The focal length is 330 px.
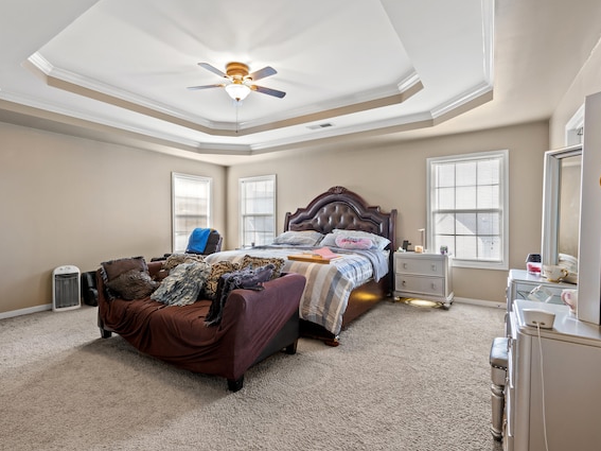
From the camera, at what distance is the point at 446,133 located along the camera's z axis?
184 inches

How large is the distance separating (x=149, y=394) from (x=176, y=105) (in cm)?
351

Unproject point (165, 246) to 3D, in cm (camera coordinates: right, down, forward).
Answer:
(-246, 38, 585)

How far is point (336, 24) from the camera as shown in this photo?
8.58ft

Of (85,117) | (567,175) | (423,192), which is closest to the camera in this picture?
(567,175)

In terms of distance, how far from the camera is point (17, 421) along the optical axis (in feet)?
6.22

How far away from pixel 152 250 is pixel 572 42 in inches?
228

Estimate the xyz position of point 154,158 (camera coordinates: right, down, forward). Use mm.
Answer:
(-2568, -1172, 5612)

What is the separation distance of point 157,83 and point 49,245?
270cm

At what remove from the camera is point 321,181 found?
5.93m

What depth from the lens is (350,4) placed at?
2.38m

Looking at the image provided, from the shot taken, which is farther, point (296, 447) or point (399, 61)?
point (399, 61)

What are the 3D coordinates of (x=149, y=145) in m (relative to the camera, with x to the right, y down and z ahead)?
(-2.43, -1.28, 5.16)

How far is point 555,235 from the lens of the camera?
2.40 m

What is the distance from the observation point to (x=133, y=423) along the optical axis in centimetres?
190

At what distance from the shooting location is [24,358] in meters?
2.76

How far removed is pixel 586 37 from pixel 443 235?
9.90 feet

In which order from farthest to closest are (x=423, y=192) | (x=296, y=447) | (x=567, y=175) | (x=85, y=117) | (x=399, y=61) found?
1. (x=423, y=192)
2. (x=85, y=117)
3. (x=399, y=61)
4. (x=567, y=175)
5. (x=296, y=447)

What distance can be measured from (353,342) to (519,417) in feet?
6.80

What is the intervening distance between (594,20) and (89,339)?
480cm

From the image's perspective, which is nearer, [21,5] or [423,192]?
[21,5]

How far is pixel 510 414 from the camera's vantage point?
1352 mm
